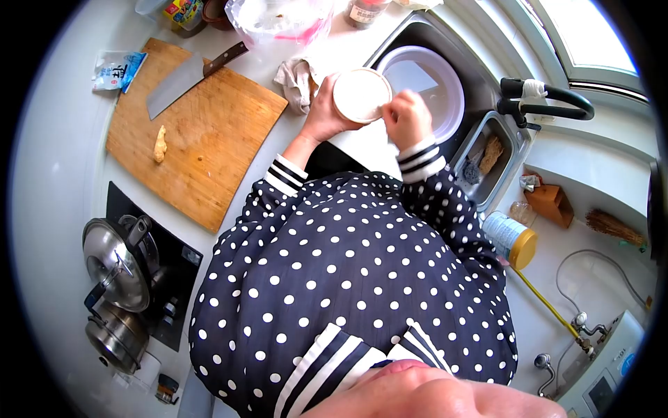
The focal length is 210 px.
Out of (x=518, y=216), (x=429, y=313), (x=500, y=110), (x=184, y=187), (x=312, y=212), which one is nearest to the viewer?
(x=429, y=313)

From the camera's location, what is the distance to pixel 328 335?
144 mm

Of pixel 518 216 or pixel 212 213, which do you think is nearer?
pixel 212 213

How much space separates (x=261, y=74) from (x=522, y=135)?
88.5 centimetres

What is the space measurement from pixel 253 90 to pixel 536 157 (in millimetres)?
921

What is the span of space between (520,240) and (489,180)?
304 mm

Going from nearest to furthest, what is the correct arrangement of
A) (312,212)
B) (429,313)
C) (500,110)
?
(429,313)
(312,212)
(500,110)

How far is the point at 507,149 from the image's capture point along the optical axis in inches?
23.38

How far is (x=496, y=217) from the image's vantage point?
57.1 cm

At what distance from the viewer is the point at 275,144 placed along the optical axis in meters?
0.446

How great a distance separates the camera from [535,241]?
45.4cm

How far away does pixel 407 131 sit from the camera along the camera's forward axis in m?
0.273

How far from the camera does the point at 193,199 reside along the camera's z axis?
0.420m

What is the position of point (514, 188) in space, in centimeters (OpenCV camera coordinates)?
(65.4, -9.1, 59.0)

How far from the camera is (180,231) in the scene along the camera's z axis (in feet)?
1.600

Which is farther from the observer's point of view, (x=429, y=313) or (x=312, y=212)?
(x=312, y=212)

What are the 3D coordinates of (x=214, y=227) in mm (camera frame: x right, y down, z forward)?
(-302, 34, 456)

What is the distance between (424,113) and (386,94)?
8.7 centimetres

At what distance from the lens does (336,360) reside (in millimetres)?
126

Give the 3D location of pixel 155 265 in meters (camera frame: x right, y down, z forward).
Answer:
(-0.578, 0.164, 0.473)

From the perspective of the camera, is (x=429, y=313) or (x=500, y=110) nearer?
(x=429, y=313)

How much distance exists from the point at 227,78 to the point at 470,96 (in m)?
0.764

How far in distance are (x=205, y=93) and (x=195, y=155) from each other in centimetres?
14.0
